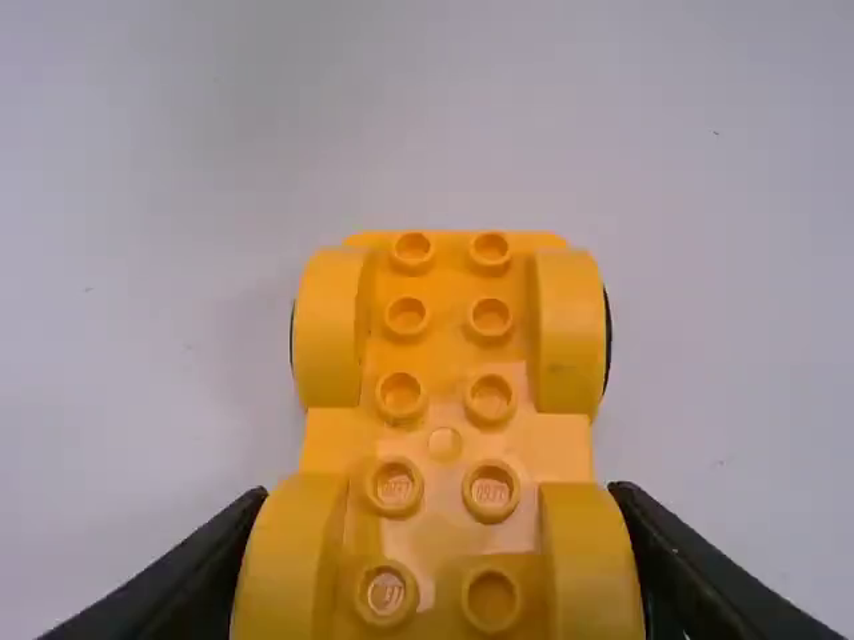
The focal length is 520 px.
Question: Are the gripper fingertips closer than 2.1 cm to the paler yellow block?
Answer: Yes

